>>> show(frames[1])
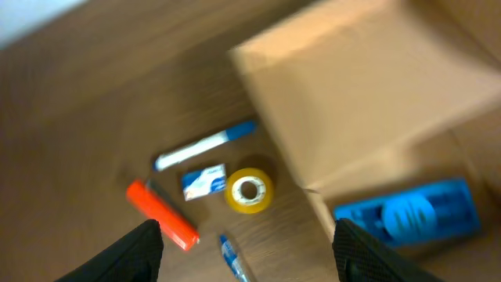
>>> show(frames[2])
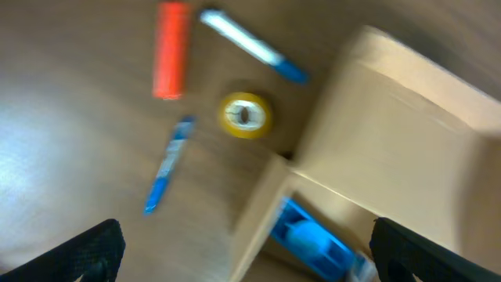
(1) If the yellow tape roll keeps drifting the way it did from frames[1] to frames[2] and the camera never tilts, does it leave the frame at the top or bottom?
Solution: top
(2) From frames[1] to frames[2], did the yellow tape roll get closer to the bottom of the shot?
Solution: no
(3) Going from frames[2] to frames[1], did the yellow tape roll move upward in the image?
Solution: no
